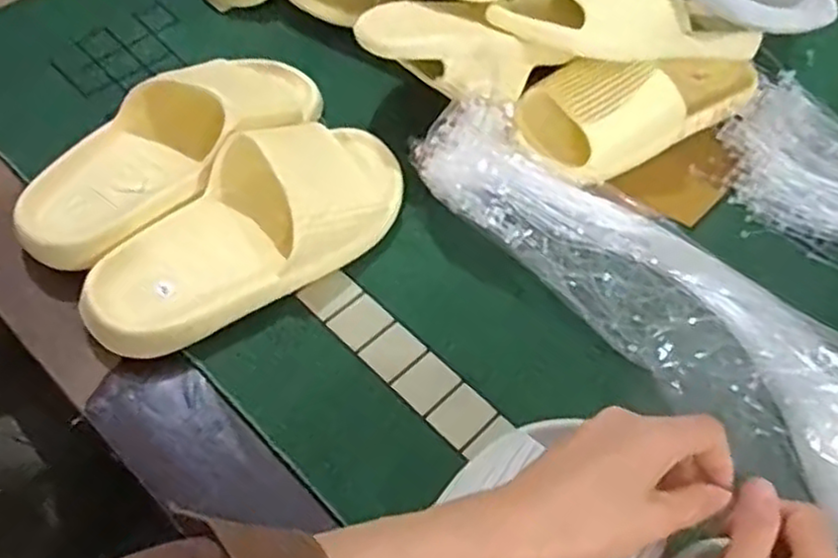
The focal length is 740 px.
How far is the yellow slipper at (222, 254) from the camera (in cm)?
49.4
